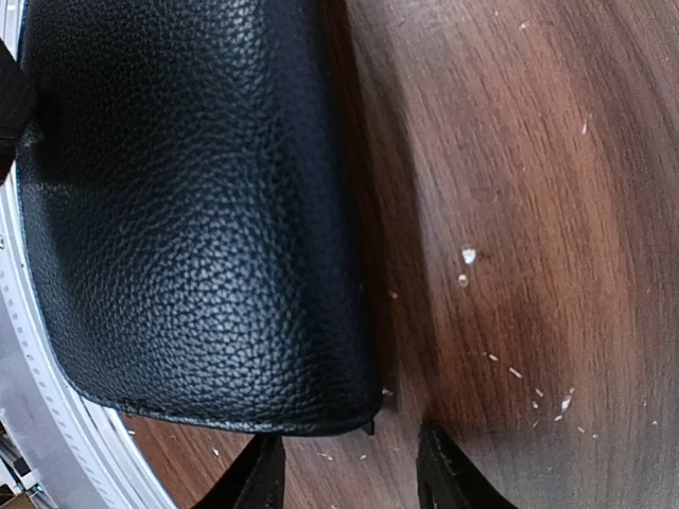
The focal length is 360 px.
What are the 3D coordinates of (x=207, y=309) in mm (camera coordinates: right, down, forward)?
(-29, 12, 71)

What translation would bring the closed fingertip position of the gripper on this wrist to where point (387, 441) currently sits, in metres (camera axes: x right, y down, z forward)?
(0.011, 0.002, 0.006)

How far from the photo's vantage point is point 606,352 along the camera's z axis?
0.071 m

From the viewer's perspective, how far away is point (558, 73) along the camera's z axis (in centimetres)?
6.3

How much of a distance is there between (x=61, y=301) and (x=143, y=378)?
1.34 inches

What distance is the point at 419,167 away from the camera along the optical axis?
0.259ft

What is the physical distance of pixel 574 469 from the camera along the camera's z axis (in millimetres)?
79

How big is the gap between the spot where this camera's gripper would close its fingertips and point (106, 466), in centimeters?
21.5

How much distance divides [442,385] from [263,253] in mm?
58

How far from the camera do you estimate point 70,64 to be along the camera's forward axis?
0.066m

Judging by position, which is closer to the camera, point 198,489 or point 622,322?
point 622,322

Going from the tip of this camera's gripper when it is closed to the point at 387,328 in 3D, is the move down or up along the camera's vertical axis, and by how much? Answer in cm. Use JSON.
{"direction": "up", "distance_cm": 3.5}

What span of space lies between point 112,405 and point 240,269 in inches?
2.50

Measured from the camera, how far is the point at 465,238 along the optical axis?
0.258 feet

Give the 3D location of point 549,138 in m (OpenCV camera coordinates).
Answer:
(0.045, -0.025, 0.067)

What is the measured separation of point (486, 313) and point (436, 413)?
0.107 ft

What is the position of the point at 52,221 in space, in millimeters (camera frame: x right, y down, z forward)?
(-78, -8, 74)

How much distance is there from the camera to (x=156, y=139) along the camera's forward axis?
0.217 feet

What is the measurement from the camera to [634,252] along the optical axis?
0.212 feet

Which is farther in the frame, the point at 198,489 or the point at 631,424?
the point at 198,489

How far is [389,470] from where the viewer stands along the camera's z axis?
0.329 feet

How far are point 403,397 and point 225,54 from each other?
0.094 m

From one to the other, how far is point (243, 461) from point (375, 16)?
11.0 cm

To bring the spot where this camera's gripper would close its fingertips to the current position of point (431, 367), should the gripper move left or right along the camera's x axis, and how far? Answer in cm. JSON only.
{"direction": "right", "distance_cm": 2.1}
